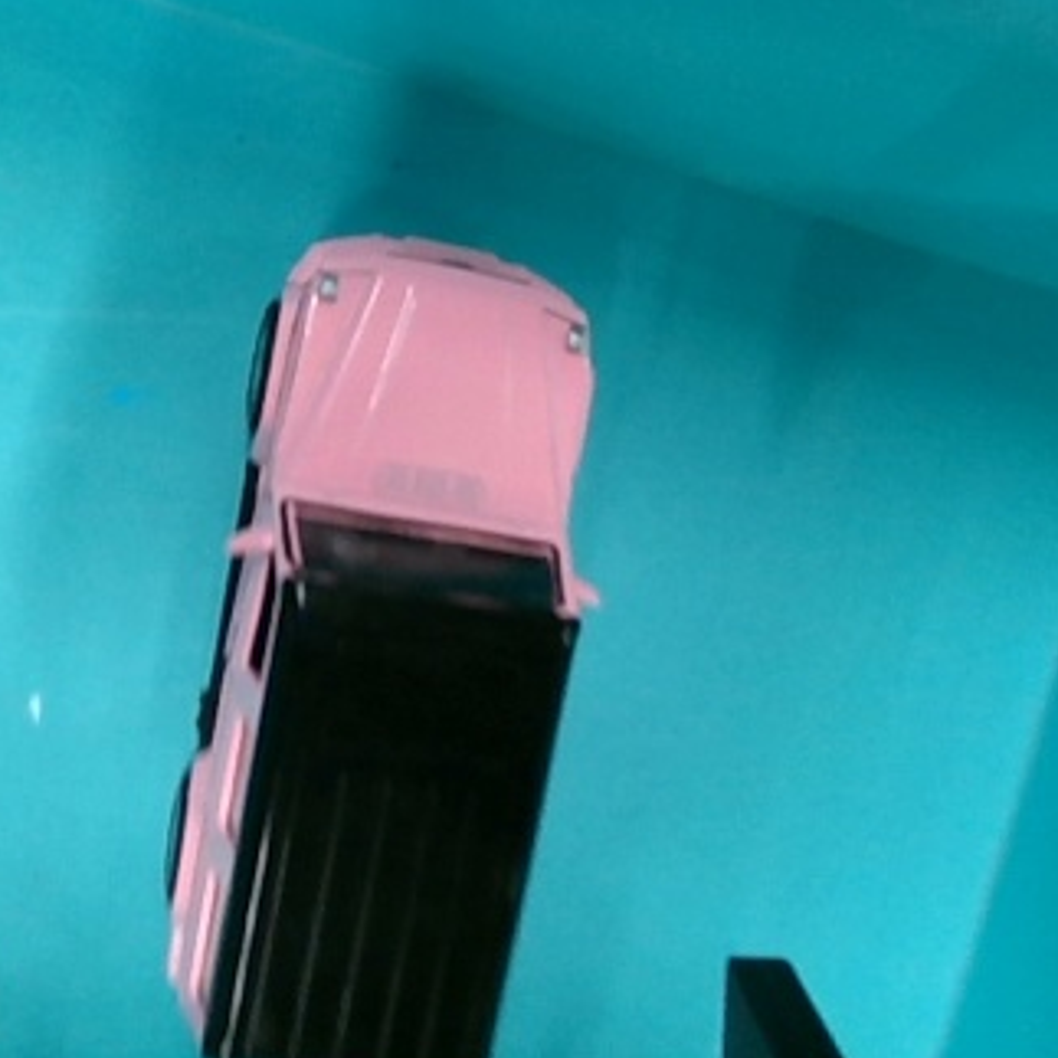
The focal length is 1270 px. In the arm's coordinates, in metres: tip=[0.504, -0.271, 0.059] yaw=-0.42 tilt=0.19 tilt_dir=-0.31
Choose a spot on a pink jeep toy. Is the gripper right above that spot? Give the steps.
Pink jeep toy: pixel (388, 669)
Spot straight below the gripper: (354, 943)
Gap right in the picture: about 0.006 m
Gap up in the picture: about 0.039 m
Picture right, in the arm's axes = (cos(yaw), sin(yaw)) = (cos(-0.42), sin(-0.42)) = (0.913, -0.408)
Picture up, in the arm's axes = (-sin(yaw), cos(yaw)) = (0.408, 0.913)
Move = gap right * picture right + gap up * picture up = 0.006 * (0.913, -0.408) + 0.039 * (0.408, 0.913) = (0.021, 0.033) m
Goal = tip + move = (0.504, -0.271) + (0.021, 0.033) = (0.525, -0.238) m
Distance to move = sqrt(0.021^2 + 0.033^2) = 0.039 m
Lined up (within 0.02 m)? 0.039 >= 0.02, so no
